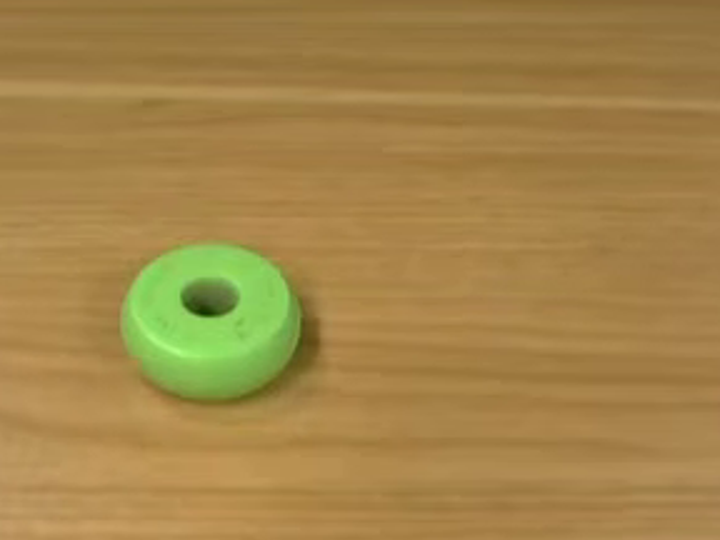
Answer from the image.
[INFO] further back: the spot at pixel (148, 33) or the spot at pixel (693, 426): The spot at pixel (148, 33)
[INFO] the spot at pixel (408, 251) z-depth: 0.34 m
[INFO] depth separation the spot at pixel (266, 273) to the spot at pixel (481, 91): 0.12 m
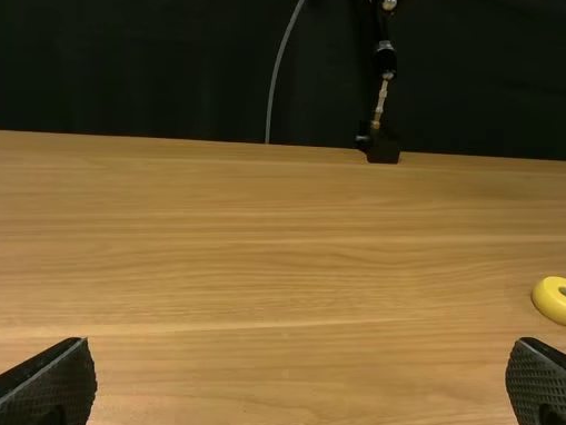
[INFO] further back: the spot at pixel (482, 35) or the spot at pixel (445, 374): The spot at pixel (482, 35)
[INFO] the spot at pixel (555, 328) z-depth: 0.35 m
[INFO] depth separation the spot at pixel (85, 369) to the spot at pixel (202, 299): 0.26 m
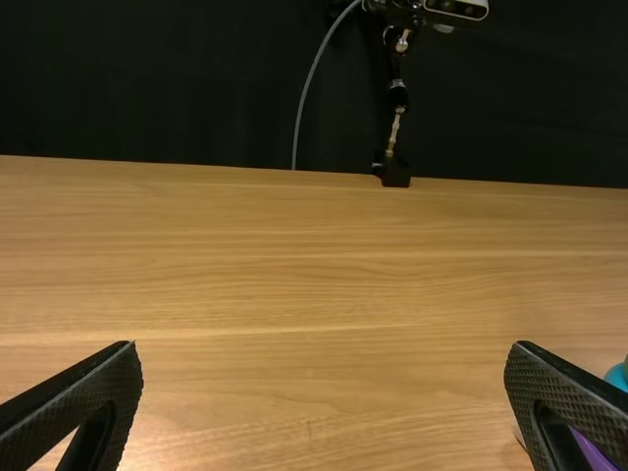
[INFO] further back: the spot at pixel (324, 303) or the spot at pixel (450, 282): The spot at pixel (450, 282)
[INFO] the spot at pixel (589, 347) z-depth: 0.35 m
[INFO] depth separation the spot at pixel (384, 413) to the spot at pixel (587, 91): 0.46 m
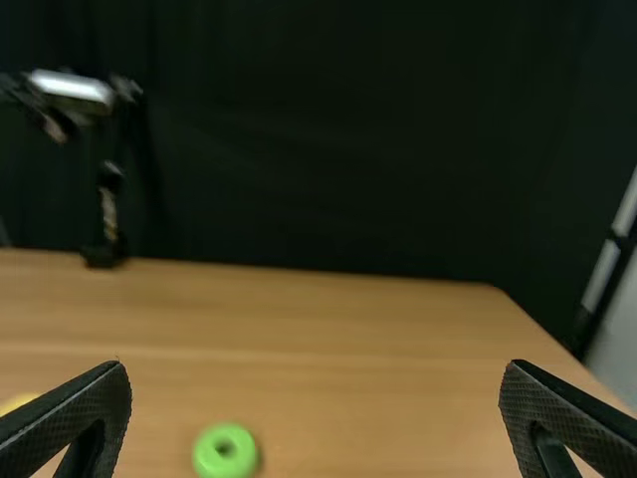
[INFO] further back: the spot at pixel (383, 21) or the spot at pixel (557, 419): The spot at pixel (383, 21)
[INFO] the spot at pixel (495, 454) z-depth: 0.38 m
